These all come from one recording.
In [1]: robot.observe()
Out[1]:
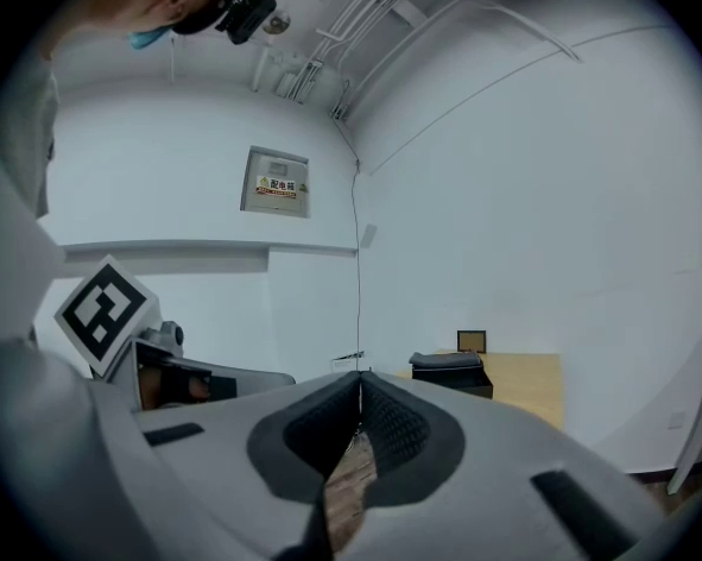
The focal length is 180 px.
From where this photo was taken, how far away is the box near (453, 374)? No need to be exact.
roughly 50 cm
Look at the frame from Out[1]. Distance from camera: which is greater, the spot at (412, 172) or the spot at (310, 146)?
the spot at (310, 146)
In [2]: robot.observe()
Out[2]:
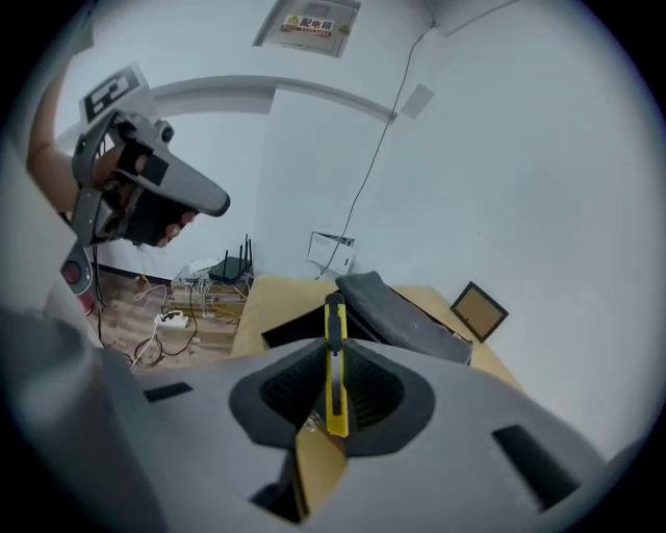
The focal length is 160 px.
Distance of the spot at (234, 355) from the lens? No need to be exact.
roughly 19 cm
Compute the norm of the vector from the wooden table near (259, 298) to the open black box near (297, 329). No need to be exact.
roughly 14 cm
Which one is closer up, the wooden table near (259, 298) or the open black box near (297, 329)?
the open black box
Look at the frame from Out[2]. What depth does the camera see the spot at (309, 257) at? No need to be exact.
roughly 101 cm
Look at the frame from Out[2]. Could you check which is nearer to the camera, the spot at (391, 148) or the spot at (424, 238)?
the spot at (424, 238)
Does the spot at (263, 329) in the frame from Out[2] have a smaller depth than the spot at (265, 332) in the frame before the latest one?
yes
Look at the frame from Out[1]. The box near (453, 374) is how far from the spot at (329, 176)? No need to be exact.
roughly 153 cm
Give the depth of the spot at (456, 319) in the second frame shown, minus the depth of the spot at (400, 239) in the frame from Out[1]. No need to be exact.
-76 cm
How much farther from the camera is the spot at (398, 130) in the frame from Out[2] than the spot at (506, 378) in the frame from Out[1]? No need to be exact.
27 cm
